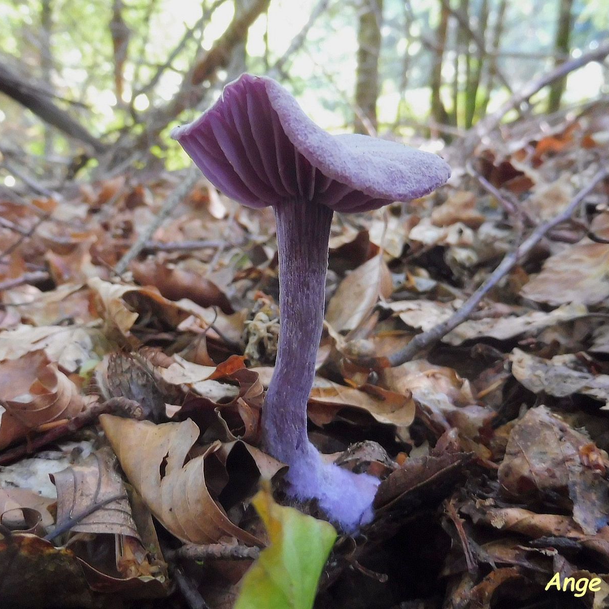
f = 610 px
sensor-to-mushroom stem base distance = 11 centimeters
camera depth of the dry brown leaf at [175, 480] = 10 centimeters
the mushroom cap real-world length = 4 centimeters
